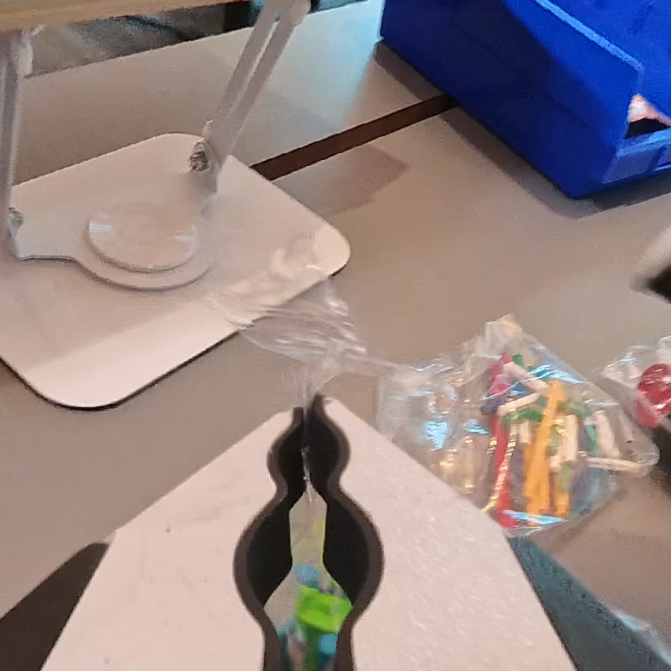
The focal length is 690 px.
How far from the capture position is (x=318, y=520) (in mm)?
310

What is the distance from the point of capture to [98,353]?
0.35m

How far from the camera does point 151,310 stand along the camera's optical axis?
0.39 m

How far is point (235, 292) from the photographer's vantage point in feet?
1.35

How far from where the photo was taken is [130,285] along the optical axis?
39.1cm

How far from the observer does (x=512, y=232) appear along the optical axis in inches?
21.04

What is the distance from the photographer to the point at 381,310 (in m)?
0.44

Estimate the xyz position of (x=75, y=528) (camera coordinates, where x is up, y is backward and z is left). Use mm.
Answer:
(-84, -283, 113)

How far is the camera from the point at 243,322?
396 millimetres

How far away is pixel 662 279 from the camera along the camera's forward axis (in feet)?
0.57
